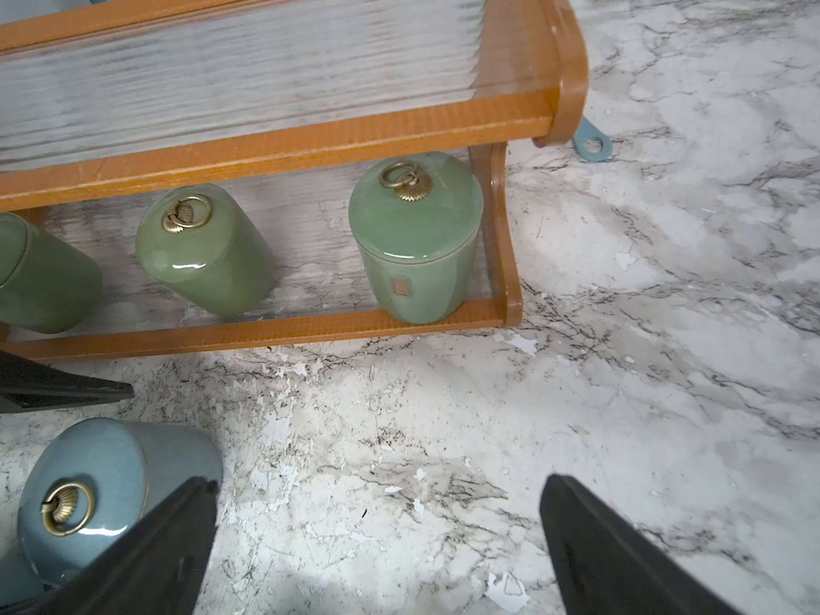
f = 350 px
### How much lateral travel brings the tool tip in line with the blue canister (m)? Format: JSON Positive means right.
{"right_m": -0.142}

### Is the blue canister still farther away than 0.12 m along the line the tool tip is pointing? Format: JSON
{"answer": false}

